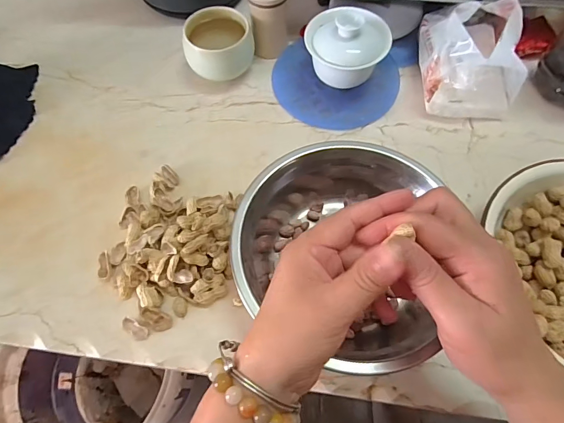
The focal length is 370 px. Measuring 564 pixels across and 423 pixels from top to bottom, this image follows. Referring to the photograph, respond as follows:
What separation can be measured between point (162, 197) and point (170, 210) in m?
0.015

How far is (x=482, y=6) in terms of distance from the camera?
0.421 metres

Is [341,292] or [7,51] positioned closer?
[341,292]

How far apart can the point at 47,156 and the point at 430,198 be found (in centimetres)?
41.0

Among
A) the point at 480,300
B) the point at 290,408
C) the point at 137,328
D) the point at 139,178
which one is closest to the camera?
the point at 480,300

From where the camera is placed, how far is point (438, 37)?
0.416 meters

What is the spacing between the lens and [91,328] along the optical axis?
0.334 meters

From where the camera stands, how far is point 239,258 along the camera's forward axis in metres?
0.300

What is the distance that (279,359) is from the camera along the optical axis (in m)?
0.208

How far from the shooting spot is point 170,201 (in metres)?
0.382

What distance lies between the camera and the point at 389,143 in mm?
423

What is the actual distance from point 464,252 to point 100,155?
1.257 ft

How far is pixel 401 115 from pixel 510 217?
0.163m

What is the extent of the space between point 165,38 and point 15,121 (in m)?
0.212

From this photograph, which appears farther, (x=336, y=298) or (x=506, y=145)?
(x=506, y=145)

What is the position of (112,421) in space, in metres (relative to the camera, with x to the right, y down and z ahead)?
(-0.314, 0.388, 0.691)

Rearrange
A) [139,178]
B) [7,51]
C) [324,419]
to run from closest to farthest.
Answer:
[139,178], [7,51], [324,419]

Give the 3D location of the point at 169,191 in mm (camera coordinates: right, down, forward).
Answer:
(-120, -21, 393)

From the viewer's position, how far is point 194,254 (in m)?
0.331

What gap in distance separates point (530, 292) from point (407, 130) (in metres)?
0.206

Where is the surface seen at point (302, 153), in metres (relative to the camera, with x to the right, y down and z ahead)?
(0.019, -0.055, 0.348)

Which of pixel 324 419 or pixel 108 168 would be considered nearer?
pixel 108 168

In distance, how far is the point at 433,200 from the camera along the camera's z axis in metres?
0.231
